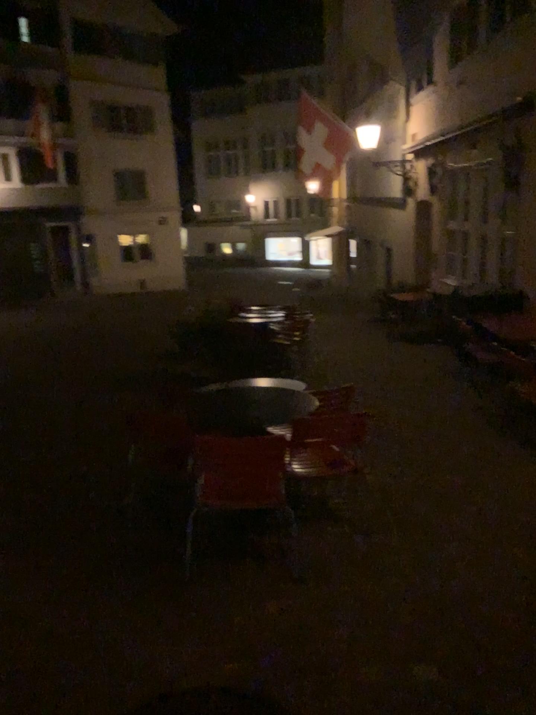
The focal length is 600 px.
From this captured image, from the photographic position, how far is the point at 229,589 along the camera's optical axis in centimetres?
279

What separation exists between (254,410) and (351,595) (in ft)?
3.32

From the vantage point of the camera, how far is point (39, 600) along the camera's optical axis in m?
2.71

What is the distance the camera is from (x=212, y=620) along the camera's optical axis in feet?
8.36

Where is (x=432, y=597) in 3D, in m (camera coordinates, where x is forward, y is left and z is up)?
(2.69, -0.75, -1.11)

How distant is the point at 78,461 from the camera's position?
14.6 feet

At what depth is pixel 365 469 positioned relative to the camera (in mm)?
4258

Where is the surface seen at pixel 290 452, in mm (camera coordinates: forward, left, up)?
(3156, -124, -542)

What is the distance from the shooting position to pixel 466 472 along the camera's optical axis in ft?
13.5

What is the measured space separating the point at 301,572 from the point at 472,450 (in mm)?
2146

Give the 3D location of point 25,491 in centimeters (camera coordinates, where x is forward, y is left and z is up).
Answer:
(392, 158, -93)

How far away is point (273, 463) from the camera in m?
2.98

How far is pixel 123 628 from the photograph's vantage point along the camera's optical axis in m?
2.49

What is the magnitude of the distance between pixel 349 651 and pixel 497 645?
1.92 feet

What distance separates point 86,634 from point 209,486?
2.79 feet

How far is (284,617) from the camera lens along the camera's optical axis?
2561mm
